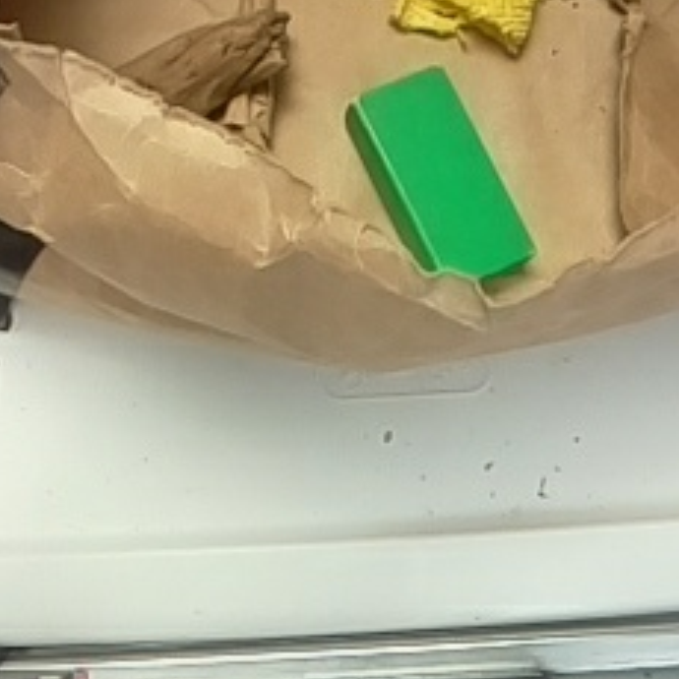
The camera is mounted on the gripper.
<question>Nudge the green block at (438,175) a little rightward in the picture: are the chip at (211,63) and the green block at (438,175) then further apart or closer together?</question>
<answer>Further apart</answer>
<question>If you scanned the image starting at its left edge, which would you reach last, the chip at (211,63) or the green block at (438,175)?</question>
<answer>The green block</answer>
